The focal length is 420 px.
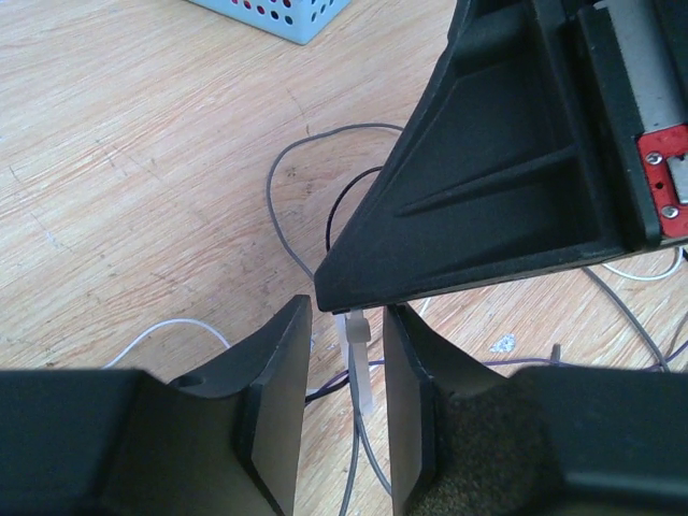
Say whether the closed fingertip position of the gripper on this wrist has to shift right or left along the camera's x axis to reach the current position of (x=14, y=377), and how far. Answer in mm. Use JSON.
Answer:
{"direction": "left", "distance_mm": 21}

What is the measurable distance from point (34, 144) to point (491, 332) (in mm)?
350

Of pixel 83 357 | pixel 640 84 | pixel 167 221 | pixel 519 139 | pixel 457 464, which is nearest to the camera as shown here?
pixel 457 464

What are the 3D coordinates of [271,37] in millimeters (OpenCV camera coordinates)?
(-67, -204, 383)

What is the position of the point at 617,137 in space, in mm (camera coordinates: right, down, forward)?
(52, -23, 80)

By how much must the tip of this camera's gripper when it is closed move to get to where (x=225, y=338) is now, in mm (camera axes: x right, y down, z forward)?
(-64, 28, 96)

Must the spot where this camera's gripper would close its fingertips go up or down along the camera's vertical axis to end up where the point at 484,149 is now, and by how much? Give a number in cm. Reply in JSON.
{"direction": "up", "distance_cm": 4.7}

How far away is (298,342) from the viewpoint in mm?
111

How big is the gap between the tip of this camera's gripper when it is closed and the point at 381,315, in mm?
112

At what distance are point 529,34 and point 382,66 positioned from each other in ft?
0.946

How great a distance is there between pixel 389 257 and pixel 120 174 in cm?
25.6

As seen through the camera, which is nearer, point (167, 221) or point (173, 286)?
point (173, 286)

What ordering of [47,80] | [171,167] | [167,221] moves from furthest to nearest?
[47,80] > [171,167] > [167,221]

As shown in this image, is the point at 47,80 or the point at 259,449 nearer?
the point at 259,449

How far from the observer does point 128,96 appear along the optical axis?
33.9 cm

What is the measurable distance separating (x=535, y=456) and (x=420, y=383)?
38mm

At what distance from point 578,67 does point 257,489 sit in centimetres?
10.8

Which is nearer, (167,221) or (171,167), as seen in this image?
(167,221)

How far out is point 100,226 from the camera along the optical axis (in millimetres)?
279

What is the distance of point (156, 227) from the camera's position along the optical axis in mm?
280

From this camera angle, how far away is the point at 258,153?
31.5 cm

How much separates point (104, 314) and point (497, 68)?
24.5 cm

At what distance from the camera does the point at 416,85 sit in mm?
358

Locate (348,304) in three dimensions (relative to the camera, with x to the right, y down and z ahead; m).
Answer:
(0.001, 0.014, 0.128)

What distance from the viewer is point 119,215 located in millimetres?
284

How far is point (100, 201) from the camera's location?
28.8 centimetres

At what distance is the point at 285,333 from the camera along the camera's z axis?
10.3 centimetres
